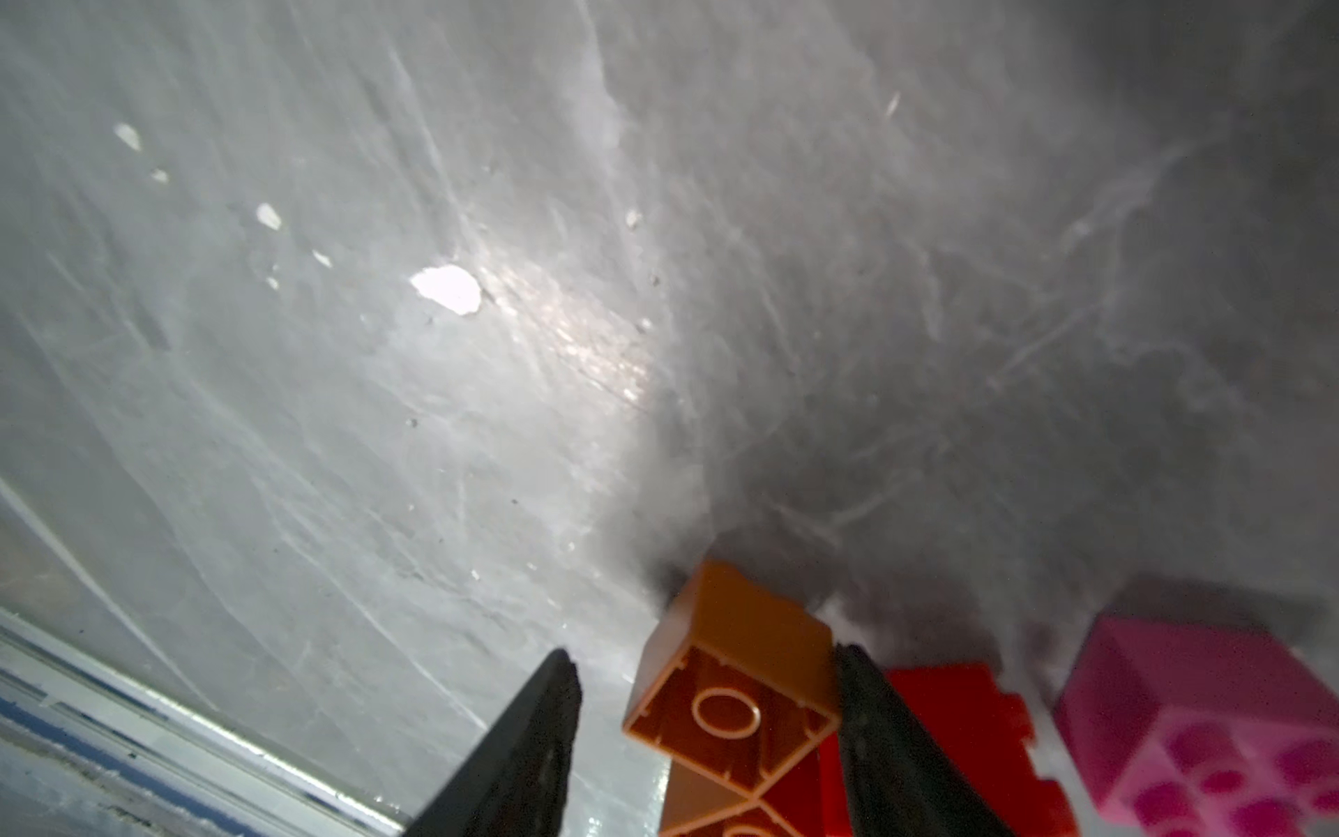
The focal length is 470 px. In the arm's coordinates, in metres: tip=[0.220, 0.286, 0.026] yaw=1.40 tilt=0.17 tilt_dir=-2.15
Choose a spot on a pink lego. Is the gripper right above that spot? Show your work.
Pink lego: pixel (1197, 722)
Spot straight below the gripper: (711, 680)
Gap right in the image ≈ 0.084 m
Gap up in the image ≈ 0.006 m (measured in the arm's xy plane; from this camera angle, the point appears below the landing spot)
Image right, in the arm's axes = (cos(yaw), sin(yaw)) = (cos(1.40), sin(1.40)) = (0.170, 0.985)
Image up, in the arm's axes = (-sin(yaw), cos(yaw)) = (-0.985, 0.170)
Move = gap right × image right + gap up × image up = 0.084 × (0.170, 0.985) + 0.006 × (-0.985, 0.170) = (0.008, 0.084) m
Goal = tip + move = (0.220, 0.286) + (0.008, 0.084) = (0.228, 0.370) m
Length of the move = √(0.008² + 0.084²) = 0.084 m
Lined up (within 0.02 m)? 0.084 ≥ 0.02, so no
